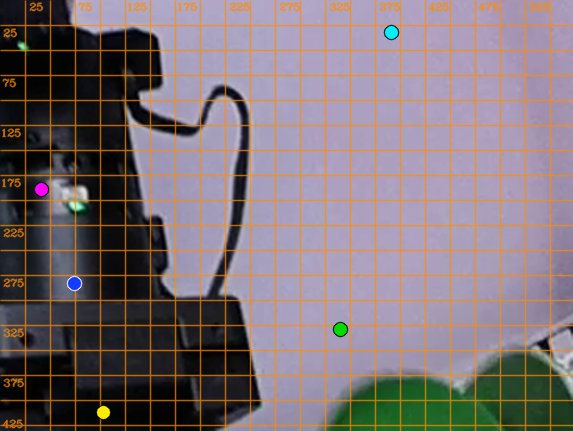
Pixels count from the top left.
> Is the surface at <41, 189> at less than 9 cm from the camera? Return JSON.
{"value": false}
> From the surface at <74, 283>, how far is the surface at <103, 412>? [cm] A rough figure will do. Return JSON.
{"value_cm": 4}
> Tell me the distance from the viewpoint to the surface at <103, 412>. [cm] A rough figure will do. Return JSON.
{"value_cm": 17}
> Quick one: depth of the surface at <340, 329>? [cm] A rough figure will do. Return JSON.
{"value_cm": 65}
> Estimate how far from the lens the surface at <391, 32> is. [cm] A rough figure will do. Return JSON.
{"value_cm": 52}
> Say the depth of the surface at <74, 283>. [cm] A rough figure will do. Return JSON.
{"value_cm": 19}
